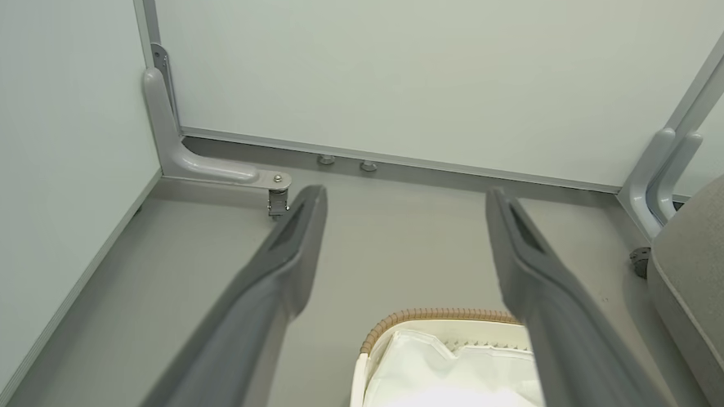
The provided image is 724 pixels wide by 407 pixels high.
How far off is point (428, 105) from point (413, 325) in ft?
1.38

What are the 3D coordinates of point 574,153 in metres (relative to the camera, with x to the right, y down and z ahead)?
(0.434, -0.102, 0.774)

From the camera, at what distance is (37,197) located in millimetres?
413

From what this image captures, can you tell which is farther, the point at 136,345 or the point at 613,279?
the point at 613,279

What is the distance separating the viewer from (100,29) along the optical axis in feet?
1.50

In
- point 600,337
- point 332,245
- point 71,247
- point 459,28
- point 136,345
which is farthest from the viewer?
point 332,245

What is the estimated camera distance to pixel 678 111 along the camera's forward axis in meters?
0.70

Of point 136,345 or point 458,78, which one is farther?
point 458,78

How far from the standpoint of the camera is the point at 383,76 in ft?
2.26

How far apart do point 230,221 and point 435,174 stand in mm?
447

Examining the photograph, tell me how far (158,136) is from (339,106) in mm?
300

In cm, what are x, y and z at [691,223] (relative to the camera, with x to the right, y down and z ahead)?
(49.4, 3.2, 55.0)

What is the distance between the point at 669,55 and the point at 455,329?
0.62 metres

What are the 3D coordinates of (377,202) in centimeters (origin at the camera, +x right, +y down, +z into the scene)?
(3.3, -0.3, 80.6)

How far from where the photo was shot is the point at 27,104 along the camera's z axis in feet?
1.23

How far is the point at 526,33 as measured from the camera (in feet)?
2.05

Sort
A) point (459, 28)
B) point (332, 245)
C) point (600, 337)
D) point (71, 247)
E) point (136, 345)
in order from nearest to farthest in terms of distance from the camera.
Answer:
point (600, 337), point (71, 247), point (136, 345), point (459, 28), point (332, 245)

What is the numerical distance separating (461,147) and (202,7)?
517 millimetres

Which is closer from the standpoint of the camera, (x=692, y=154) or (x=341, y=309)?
(x=341, y=309)

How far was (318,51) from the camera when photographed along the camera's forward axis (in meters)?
0.66

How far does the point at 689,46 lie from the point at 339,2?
0.61 m

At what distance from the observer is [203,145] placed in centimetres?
82.2

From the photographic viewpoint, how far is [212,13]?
0.63 metres
